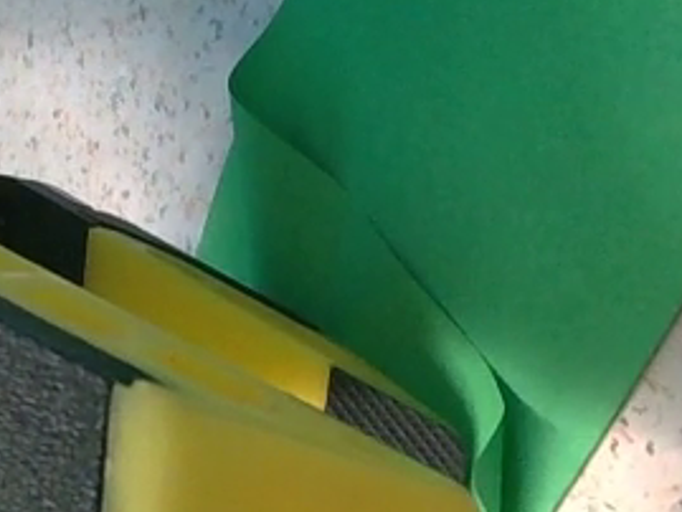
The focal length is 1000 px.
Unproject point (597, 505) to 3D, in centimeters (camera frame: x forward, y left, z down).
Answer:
(11.5, -3.1, 3.0)

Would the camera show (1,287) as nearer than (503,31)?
Yes

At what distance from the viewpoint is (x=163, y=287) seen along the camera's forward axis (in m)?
0.14

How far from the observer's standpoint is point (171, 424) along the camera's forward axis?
2.59 inches

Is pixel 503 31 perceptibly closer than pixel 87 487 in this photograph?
No

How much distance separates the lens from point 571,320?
120mm

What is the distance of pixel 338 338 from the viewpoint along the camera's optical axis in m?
0.16

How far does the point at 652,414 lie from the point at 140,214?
0.463 feet

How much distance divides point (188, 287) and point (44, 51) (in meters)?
0.16

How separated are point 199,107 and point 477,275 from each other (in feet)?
0.29

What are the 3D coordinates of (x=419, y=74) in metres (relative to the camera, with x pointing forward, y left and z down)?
(0.146, -0.011, -0.025)

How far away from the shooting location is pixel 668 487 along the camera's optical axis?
0.11m

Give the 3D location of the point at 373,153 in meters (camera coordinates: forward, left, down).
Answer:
(0.154, -0.005, -0.015)

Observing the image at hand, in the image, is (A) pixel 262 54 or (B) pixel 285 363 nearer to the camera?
(B) pixel 285 363

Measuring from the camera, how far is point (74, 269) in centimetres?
14.4

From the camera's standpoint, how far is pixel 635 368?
111 mm

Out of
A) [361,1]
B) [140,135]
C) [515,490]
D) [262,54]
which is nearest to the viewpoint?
[515,490]

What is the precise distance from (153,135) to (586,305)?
0.13m

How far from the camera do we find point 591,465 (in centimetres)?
11.6

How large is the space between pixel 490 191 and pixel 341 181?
0.108ft

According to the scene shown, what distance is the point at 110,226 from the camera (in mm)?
148

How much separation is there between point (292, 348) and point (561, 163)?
44 millimetres

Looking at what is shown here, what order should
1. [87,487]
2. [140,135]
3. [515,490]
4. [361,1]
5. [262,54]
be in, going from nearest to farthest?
[87,487] → [515,490] → [361,1] → [262,54] → [140,135]
